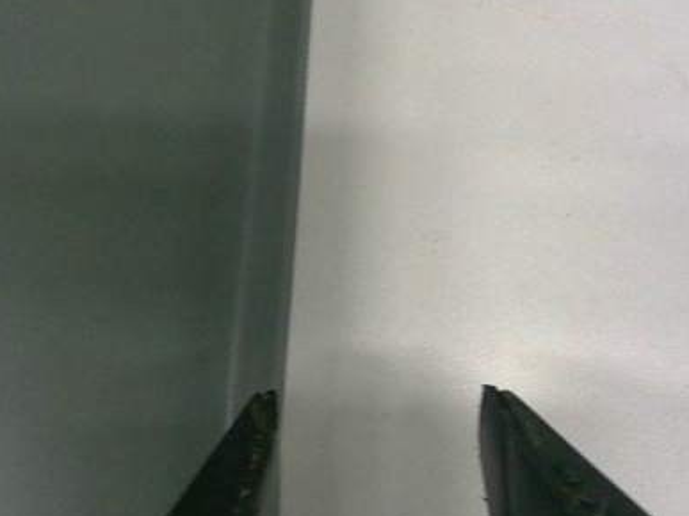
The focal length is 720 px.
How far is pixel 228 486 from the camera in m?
0.078

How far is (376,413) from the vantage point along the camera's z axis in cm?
12.3

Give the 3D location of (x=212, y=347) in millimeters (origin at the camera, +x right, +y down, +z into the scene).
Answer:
(-23, 16, 123)

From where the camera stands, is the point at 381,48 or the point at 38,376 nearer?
the point at 38,376

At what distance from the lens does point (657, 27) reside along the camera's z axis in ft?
0.532

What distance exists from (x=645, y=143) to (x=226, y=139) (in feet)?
0.285

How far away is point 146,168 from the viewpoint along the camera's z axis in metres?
0.131

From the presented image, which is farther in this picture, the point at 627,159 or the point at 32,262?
the point at 627,159

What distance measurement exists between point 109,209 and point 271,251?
0.030 metres

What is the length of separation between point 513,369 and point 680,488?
38 mm

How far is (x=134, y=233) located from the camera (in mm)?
127

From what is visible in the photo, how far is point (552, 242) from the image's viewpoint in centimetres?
14.3

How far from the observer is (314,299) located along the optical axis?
126mm

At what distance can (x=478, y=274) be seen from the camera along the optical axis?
142mm

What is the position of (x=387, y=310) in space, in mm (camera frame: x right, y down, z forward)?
(7, 9, 128)

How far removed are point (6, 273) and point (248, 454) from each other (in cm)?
6.5

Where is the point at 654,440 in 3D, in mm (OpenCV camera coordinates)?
(58, 34, 137)

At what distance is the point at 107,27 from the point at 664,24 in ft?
0.396

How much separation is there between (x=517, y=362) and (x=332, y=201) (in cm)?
4.6

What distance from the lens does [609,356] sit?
0.453 ft
